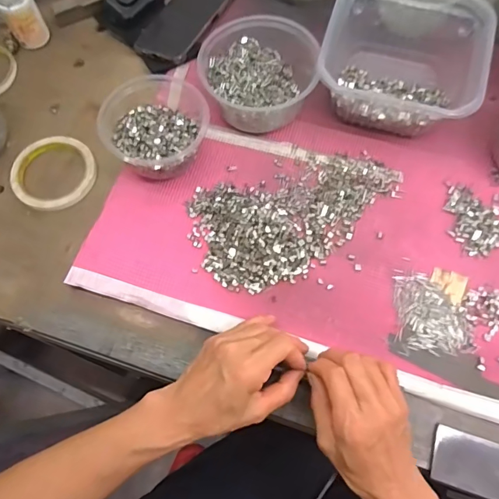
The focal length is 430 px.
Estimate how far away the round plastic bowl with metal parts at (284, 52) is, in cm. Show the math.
Edges: (198, 74), (318, 74)
Actual size ≈ 14.3 cm
Apparent size = 318 − 198 = 120 px
Distance = focal length × actual size / apparent size = 430 × 14.3 / 120 = 51.2 cm
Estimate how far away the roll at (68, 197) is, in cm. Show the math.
Edges: (9, 173), (97, 173)
Actual size ≈ 10.4 cm
Apparent size = 97 − 9 = 88 px
Distance = focal length × actual size / apparent size = 430 × 10.4 / 88 = 50.8 cm
